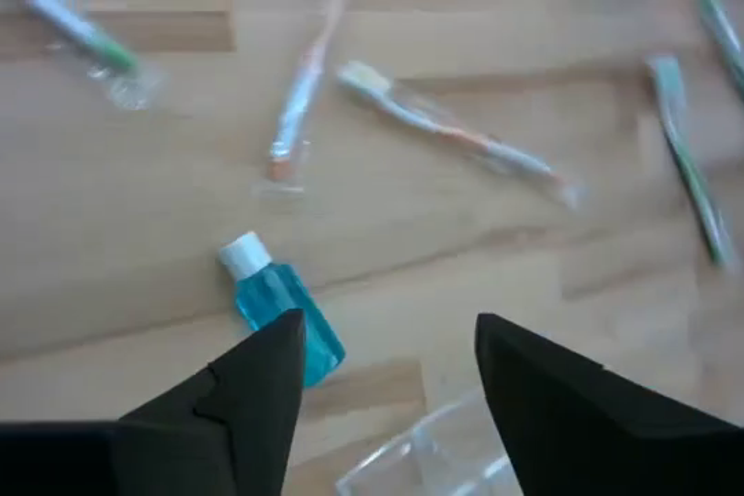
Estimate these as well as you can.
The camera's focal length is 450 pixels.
1. If I tell the robot to shift its gripper rightward in the camera frame, will that help it reach the white cap at (244, 255)?
No.
2. To close the sideways distance to the white cap at (244, 255), should the arm shift right or left as seen by the wrist camera?
Left.
